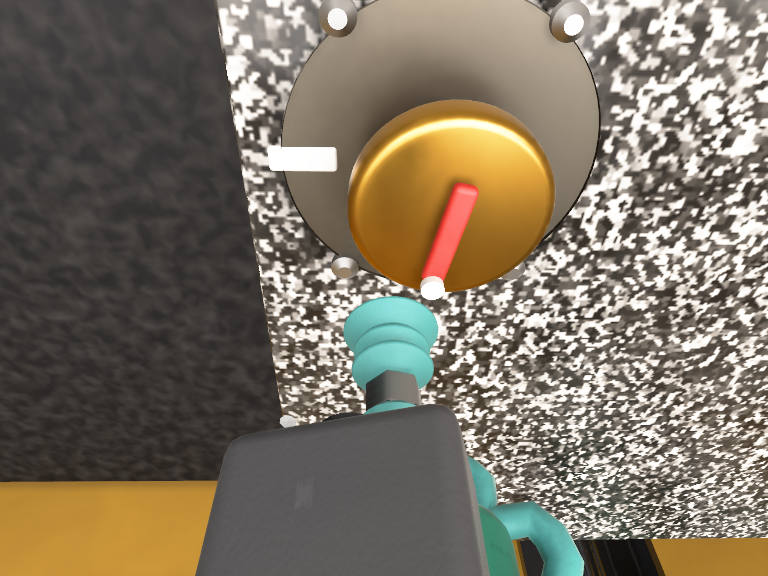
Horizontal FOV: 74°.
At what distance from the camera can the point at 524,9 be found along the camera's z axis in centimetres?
16.3

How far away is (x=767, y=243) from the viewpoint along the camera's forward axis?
0.243 metres

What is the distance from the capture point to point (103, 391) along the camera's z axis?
63.08 inches

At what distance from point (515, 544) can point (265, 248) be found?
74.36 inches

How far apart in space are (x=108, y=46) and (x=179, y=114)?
163 mm

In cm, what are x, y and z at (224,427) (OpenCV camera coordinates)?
(-54.0, 47.3, 173.8)

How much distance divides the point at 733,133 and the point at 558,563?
19.9 centimetres

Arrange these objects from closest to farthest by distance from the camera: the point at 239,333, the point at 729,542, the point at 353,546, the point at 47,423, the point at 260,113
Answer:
1. the point at 353,546
2. the point at 260,113
3. the point at 239,333
4. the point at 47,423
5. the point at 729,542

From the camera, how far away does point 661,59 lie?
188 mm

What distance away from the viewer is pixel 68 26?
36.84 inches

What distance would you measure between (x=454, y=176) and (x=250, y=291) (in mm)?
1253

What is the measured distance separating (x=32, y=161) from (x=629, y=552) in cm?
154.7

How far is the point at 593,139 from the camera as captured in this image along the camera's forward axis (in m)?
0.192

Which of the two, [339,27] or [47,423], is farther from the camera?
[47,423]

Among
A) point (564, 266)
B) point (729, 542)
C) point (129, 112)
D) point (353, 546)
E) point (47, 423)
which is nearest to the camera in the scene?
point (353, 546)

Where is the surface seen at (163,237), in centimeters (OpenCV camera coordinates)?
(-53.2, -12.2, 123.7)

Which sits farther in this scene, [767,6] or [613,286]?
[613,286]

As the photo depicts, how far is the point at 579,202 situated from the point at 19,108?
46.90 inches

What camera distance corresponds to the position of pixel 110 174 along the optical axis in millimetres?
1127

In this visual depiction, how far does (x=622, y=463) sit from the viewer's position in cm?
36.6

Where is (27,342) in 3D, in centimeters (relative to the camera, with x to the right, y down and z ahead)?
(-101.2, 15.5, 145.6)

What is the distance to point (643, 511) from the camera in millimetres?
413

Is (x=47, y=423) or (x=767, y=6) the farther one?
(x=47, y=423)
